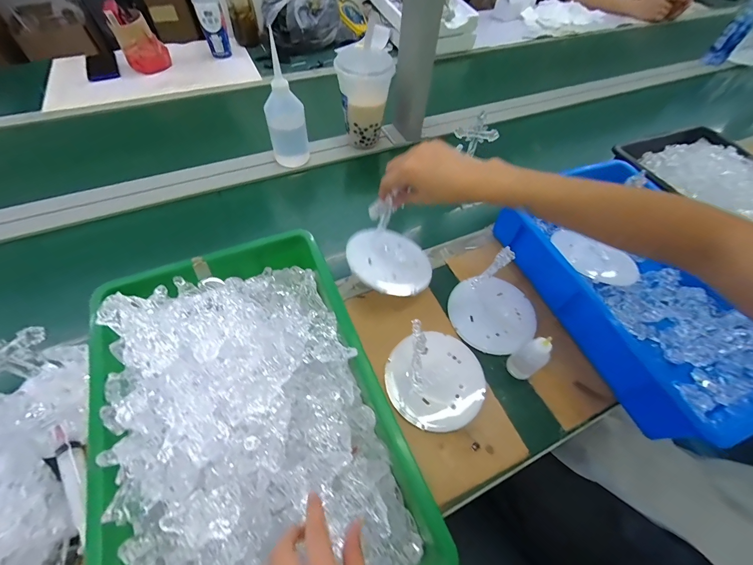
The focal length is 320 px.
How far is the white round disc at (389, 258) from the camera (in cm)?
47.2
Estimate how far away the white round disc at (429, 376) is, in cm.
43.1
